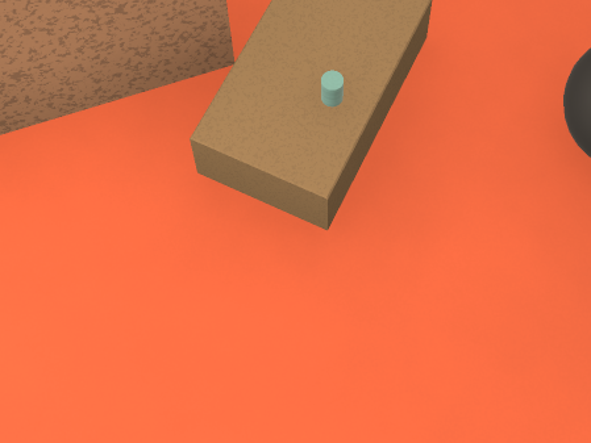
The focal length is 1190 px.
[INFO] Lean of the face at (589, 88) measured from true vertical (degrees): 37 degrees
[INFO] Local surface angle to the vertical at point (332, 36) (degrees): 90 degrees
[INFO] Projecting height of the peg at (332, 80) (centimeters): 1 cm
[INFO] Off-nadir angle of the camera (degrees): 22 degrees
